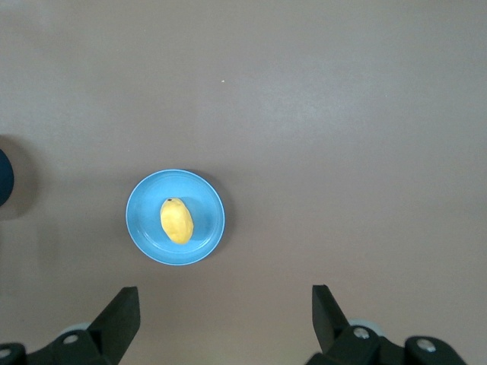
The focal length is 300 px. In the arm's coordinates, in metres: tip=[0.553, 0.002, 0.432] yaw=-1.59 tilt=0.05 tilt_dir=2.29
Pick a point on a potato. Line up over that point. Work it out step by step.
Potato: pixel (176, 221)
Where the gripper would land: (246, 181)
Gap right in the image ≈ -0.126 m
Gap up in the image ≈ -0.063 m
Image right, in the arm's axes = (cos(yaw), sin(yaw)) = (cos(-1.59), sin(-1.59)) = (-0.019, -1.000)
Image up, in the arm's axes = (-sin(yaw), cos(yaw)) = (1.000, -0.019)
Move = gap right * image right + gap up * image up = -0.126 * (-0.019, -1.000) + (-0.063) * (1.000, -0.019) = (-0.061, 0.127) m
Goal = tip + move = (0.553, 0.002) + (-0.061, 0.127) = (0.492, 0.129) m
Length of the move = sqrt((-0.061)^2 + 0.127^2) = 0.141 m
Already lined up (within 0.02 m)? 0.141 >= 0.02, so no
